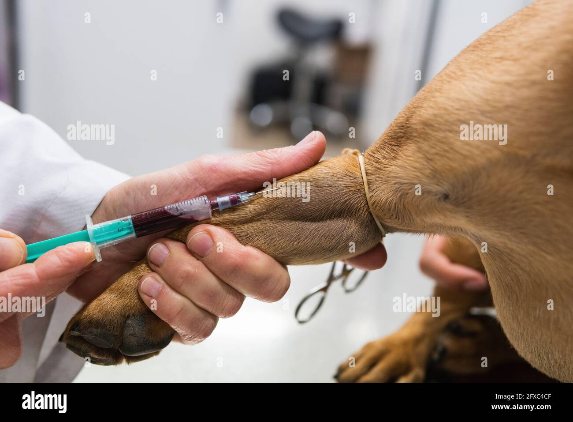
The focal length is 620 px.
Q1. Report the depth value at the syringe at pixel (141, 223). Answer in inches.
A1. 12.8 inches

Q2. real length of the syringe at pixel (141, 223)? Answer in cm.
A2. 13.3 centimetres

